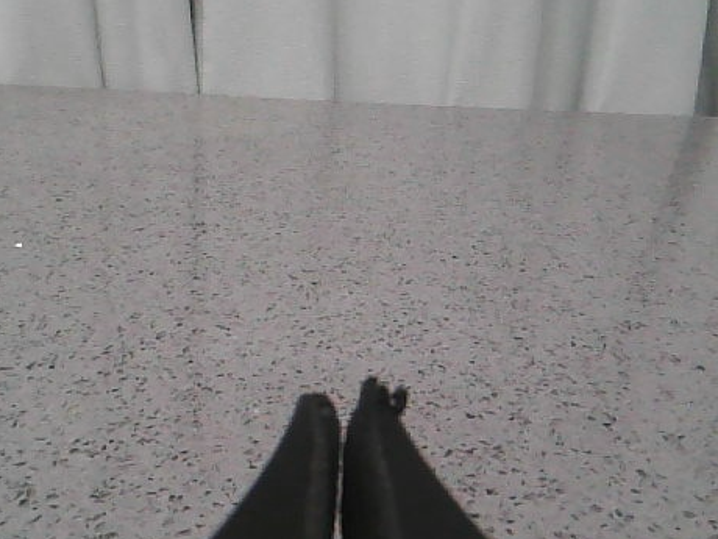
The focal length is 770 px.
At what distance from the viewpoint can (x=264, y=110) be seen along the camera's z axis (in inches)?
21.83

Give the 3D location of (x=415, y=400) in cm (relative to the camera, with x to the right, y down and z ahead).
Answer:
(1.9, 4.5, 26.5)

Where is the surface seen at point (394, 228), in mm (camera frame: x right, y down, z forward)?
(18, -21, 388)

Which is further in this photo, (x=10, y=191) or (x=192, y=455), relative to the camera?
(x=10, y=191)

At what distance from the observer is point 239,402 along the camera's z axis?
257 millimetres

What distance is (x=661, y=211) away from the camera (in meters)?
0.43

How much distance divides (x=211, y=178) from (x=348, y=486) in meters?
0.35

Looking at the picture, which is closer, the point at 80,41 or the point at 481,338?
the point at 481,338

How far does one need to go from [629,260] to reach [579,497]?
17.2cm

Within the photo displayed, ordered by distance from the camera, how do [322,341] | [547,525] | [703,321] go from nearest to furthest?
1. [547,525]
2. [322,341]
3. [703,321]

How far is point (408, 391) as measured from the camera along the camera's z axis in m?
0.27

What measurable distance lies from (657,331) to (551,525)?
4.94 inches

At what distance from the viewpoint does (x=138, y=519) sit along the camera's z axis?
0.21m

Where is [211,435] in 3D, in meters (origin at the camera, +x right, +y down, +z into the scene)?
(-0.046, 0.051, 0.242)

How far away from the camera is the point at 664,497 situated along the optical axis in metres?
0.23

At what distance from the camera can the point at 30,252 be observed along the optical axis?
0.34 m

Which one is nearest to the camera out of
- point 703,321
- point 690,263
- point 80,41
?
point 703,321

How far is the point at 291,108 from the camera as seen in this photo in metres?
0.56

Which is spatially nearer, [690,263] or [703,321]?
[703,321]

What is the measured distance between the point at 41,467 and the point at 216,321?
0.301 feet

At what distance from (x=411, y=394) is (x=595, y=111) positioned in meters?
0.41

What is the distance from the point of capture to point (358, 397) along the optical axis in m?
0.26

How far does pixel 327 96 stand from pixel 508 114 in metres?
0.14
